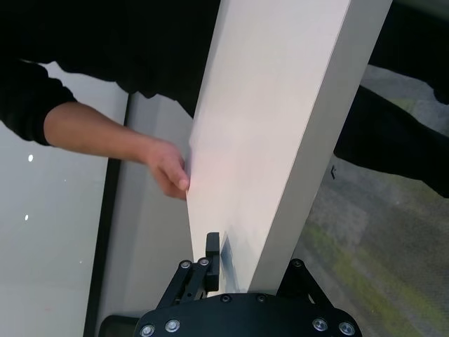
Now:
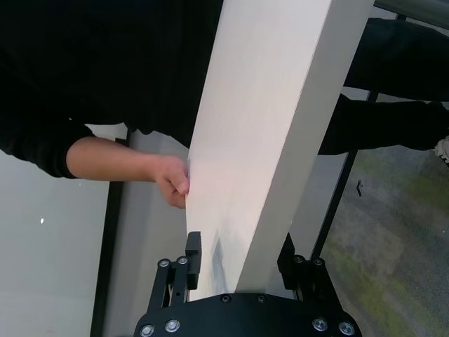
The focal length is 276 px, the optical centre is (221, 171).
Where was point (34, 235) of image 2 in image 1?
[34, 216]
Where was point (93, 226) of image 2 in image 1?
[91, 207]
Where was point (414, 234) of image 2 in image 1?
[377, 207]
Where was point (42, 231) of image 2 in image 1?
[42, 212]
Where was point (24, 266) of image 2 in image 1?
[24, 245]
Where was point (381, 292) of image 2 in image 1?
[350, 260]
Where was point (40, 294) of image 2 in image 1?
[39, 273]
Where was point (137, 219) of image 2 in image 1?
[132, 201]
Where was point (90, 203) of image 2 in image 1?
[89, 186]
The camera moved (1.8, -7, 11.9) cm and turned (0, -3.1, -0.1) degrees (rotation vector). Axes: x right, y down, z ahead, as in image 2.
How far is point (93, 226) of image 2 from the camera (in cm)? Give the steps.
Same point in image 1: (91, 207)
Lens distortion: small
Without the rotation = (91, 207) rotated by (0, 3.1, 0.1) degrees = (109, 206)
Parallax in y = 206 − 226 = -20 px
Pixels from centre = 206 − 171 = 35 px
Depth = (focal length × move down − pixels from centre × move ahead) / parallax = (276 × (-7) − 35 × 11.9) / (-20) = (-1932 − 416.5) / (-20) = -2348.5 / (-20) = 117.4 cm
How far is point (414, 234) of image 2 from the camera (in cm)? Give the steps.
Same point in image 1: (377, 207)
Lens distortion: small
Without the rotation = (377, 207) rotated by (0, 3.1, 0.1) degrees = (397, 208)
Parallax in y = 208 − 234 = -26 px
Pixels from centre = 208 − 171 = 37 px
Depth = (focal length × move down − pixels from centre × move ahead) / parallax = (276 × (-7) − 37 × 11.9) / (-26) = (-1932 − 440.3) / (-26) = -2372.3 / (-26) = 91.2 cm
